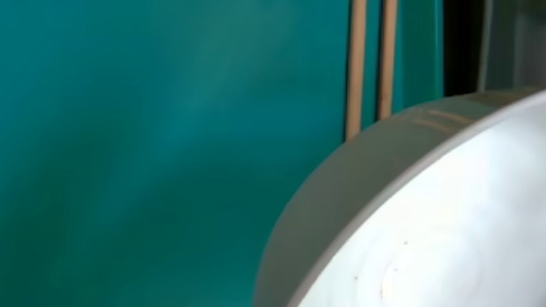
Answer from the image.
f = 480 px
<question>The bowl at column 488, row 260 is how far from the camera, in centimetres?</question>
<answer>It's 12.7 centimetres away.</answer>
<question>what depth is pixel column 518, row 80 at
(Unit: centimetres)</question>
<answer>Approximately 22.8 centimetres.</answer>
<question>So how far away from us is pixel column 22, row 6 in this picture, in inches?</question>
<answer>I'd say 8.6 inches.</answer>
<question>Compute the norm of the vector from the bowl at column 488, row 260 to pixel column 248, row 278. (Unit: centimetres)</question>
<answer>Looks like 15.3 centimetres.</answer>
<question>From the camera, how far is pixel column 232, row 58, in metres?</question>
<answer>Estimated at 0.243 metres.</answer>
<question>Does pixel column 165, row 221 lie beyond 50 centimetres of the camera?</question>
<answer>no</answer>
